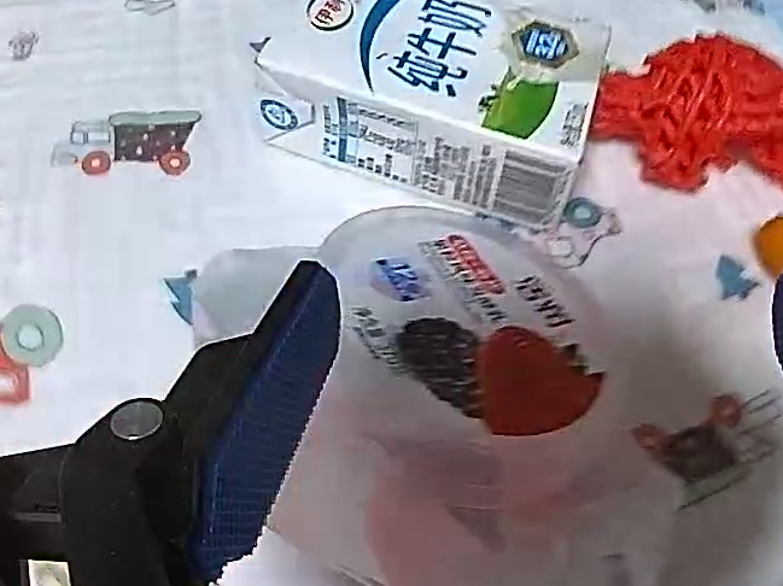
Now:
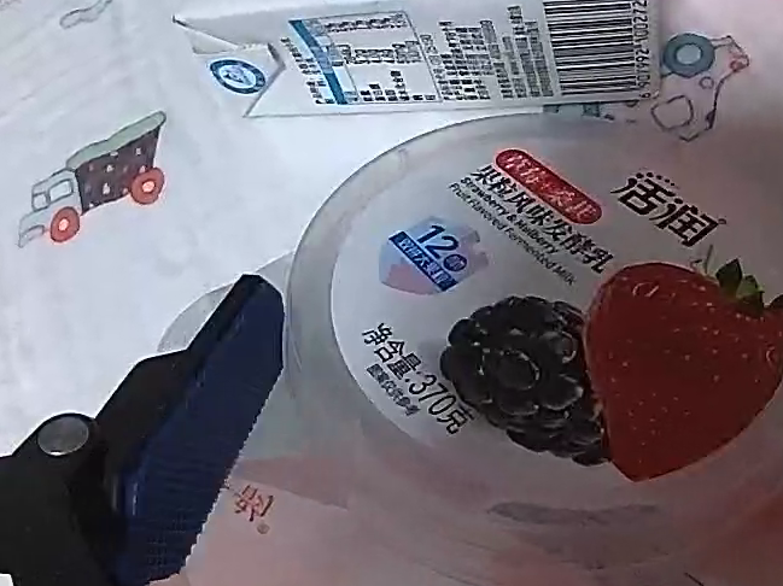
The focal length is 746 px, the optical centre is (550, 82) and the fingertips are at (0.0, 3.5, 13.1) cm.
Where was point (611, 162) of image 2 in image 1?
[516, 263]
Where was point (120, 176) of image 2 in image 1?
[153, 146]
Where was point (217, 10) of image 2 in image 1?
[289, 68]
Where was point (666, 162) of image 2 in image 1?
[549, 275]
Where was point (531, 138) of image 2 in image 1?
[467, 231]
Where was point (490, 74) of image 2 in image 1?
[452, 180]
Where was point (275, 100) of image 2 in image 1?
[294, 140]
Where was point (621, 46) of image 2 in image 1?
[542, 193]
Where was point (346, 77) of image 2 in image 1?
[354, 146]
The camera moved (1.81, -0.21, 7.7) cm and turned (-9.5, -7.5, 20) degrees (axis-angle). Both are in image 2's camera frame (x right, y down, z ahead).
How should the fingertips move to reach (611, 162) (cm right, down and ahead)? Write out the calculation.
Match in image 1: (516, 263)
Lens distortion: small
Without the rotation = (516, 263) rotated by (9.5, 7.5, -20) degrees = (653, 123)
Disparity in x = 653 - 611 = 42 px
Pixels from centre = 653 - 550 = 103 px
Depth = (focal length * move right - pixels from centre * move ahead) / disparity = (746 * 1.81 - 103 * 7.7) / 42 = (1350.26 - 793.1) / 42 = 557.16 / 42 = 13.3 cm
Right of the camera = (x - centre x) * depth / focal length = (611 - 550) * 13.3 / 746 = 1.1 cm
Down from the camera = (y - centre y) * depth / focal length = (162 - 82) * 13.3 / 746 = 1.4 cm
From the fingertips = (right, down, depth) - fingertips = (1.1, 1.4, 13.3) - (0.0, 3.5, 13.1) = (1.1, -2.1, 0.2) cm
Between the fingers? no
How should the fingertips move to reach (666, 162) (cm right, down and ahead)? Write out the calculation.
Match in image 1: (549, 275)
Lens distortion: too large to triangulate
Depth ≈ 13.9 cm
Right of the camera = (x - centre x) * depth / focal length = (666 - 550) * 13.9 / 746 = 2.2 cm
Down from the camera = (y - centre y) * depth / focal length = (162 - 82) * 13.9 / 746 = 1.5 cm
From the fingertips = (right, down, depth) - fingertips = (2.2, 1.5, 13.9) - (0.0, 3.5, 13.1) = (2.2, -2.0, 0.8) cm
Between the fingers? maybe
